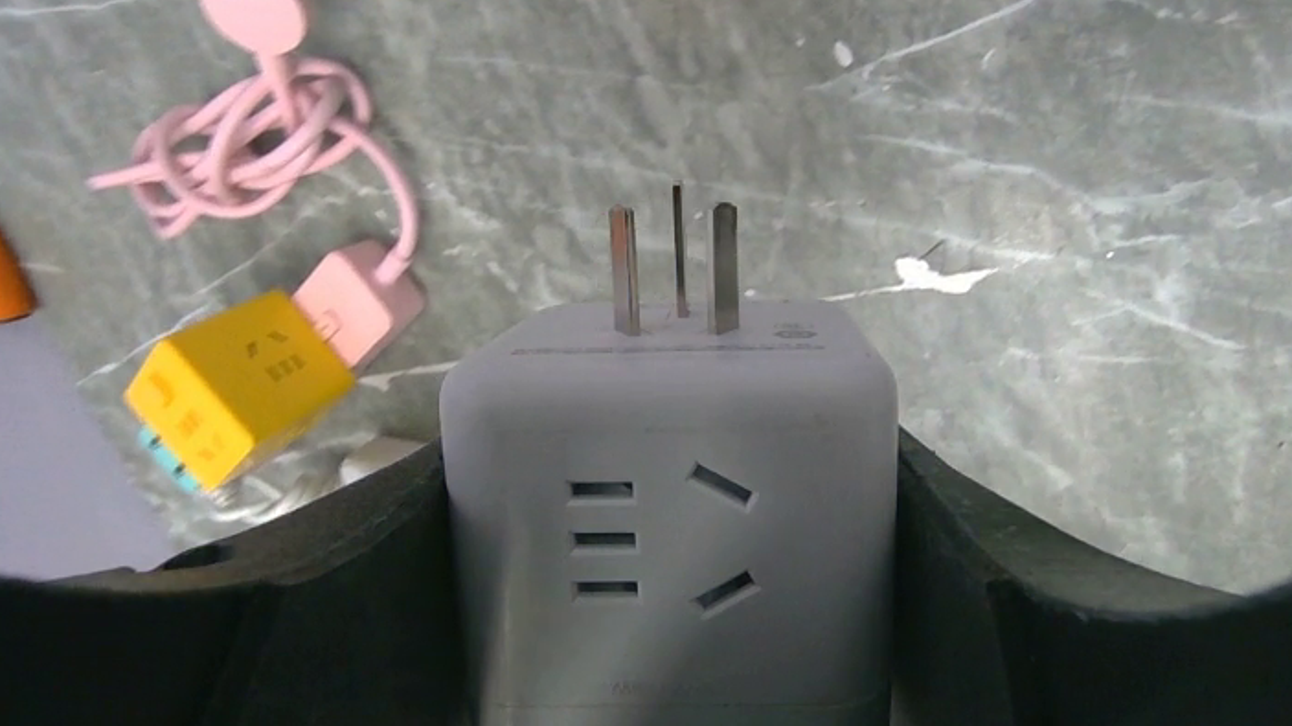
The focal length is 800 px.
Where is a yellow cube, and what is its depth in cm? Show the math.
Position in the image: (245, 374)
Opposite edges: (164, 443), (307, 322)
Span in the image = √((307 − 164)² + (443 − 322)²) = 187 px
Real span ≈ 8.1 cm
Distance = focal length × real span ÷ span in the image = 800 × 8.1 ÷ 187 = 34.7 cm
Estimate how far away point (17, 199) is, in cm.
47.9
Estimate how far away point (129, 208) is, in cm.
44.3
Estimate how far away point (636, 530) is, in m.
0.097
